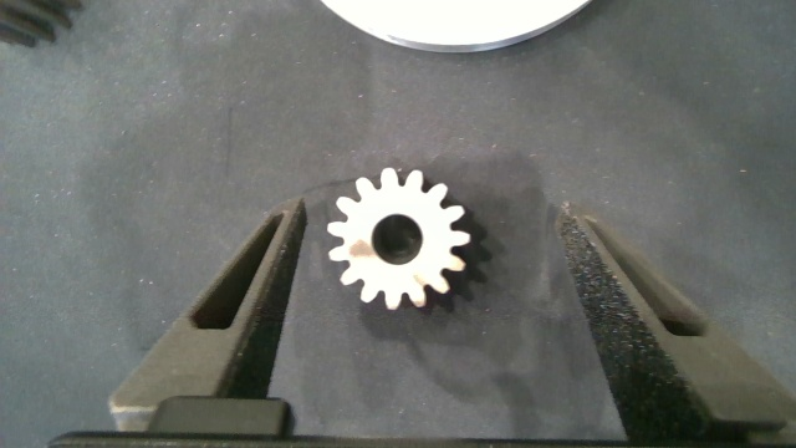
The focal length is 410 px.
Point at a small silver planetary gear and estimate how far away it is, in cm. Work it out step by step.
Position in the image: (396, 234)
Endpoints: (393, 169), (403, 293)
Size in the image = √((403 - 393)² + (293 - 169)²) = 124 px
Physical size ≈ 3.7 cm
Depth = focal length × physical size / size in the image = 410 × 3.7 / 124 = 12.2 cm
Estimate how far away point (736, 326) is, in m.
0.139
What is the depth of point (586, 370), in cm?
14.2
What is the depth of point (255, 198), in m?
0.144
